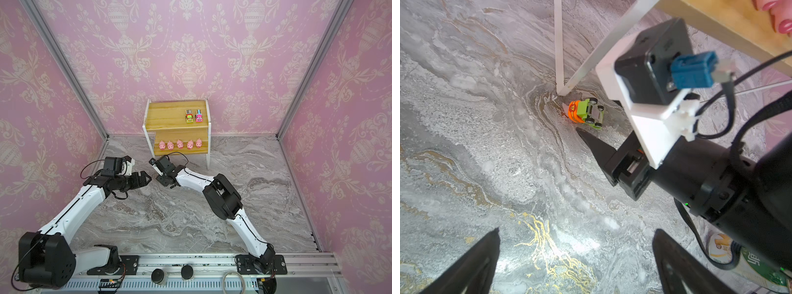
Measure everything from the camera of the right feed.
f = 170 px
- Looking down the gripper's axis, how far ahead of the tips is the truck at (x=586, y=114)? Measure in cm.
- The truck at (x=586, y=114) is 14.6 cm ahead.
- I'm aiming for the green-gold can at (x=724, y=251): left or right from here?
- Right!
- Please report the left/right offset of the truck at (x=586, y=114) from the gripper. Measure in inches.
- Something like 0.5 in to the right.
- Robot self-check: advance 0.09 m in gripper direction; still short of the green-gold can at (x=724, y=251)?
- yes
